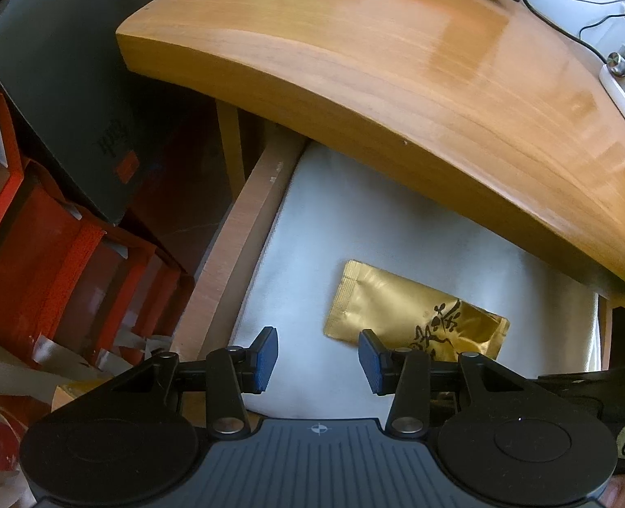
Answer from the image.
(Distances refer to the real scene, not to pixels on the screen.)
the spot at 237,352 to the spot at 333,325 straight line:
9.4 cm.
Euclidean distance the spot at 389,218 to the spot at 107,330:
32.3 cm.
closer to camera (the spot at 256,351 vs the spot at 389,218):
The spot at 256,351.
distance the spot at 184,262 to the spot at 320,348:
33.4 cm.
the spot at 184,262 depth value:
44.7 cm.
